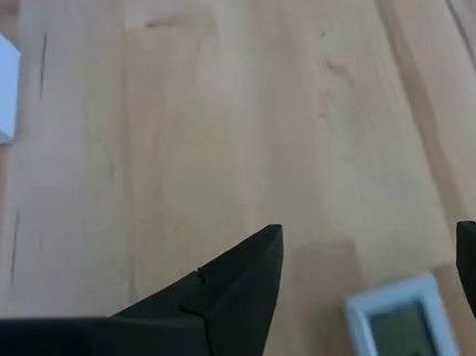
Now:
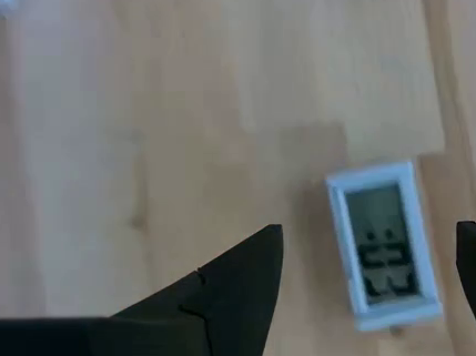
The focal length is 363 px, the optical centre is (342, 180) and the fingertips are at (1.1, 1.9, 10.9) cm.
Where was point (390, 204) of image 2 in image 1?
[415, 326]
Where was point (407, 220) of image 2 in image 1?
[436, 340]
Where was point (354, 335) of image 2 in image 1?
out of view
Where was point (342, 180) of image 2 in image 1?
[361, 299]
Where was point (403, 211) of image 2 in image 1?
[430, 331]
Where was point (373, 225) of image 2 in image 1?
[400, 349]
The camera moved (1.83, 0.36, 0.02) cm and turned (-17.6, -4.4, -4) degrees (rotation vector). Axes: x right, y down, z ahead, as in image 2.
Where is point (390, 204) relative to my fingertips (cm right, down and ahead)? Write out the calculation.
In image 1: (415, 326)
Lens distortion: small
Corrected for the turn = (415, 326) rotated by (17.6, 4.4, 4) degrees = (432, 214)
Parallax in x = 432 - 390 = 42 px
Pixels from centre = 432 - 342 = 90 px
Depth = (focal length * move right - pixels from centre * move ahead) / parallax = (363 * 1.83 - 90 * 0.02) / 42 = (664.29 - 1.8) / 42 = 662.49 / 42 = 15.8 cm
Right of the camera = (x - centre x) * depth / focal length = (390 - 342) * 15.8 / 363 = 2.1 cm
Down from the camera = (y - centre y) * depth / focal length = (204 - 180) * 15.8 / 363 = 1.0 cm
From the fingertips = (right, down, depth) - fingertips = (2.1, 1.0, 15.8) - (1.1, 1.9, 10.9) = (1.0, -0.9, 4.9) cm
Would the fingertips close on that exact spot? no
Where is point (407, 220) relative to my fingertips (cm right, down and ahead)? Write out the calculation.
In image 1: (436, 340)
Lens distortion: small
Corrected for the turn = (436, 340) rotated by (17.6, 4.4, 4) degrees = (450, 228)
Parallax in x = 450 - 407 = 43 px
Pixels from centre = 450 - 342 = 108 px
Depth = (focal length * move right - pixels from centre * move ahead) / parallax = (363 * 1.83 - 108 * 0.02) / 43 = (664.29 - 2.16) / 43 = 662.13 / 43 = 15.4 cm
Right of the camera = (x - centre x) * depth / focal length = (407 - 342) * 15.4 / 363 = 2.8 cm
Down from the camera = (y - centre y) * depth / focal length = (220 - 180) * 15.4 / 363 = 1.7 cm
From the fingertips = (right, down, depth) - fingertips = (2.8, 1.7, 15.4) - (1.1, 1.9, 10.9) = (1.7, -0.2, 4.5) cm
Would the fingertips close on that exact spot? no
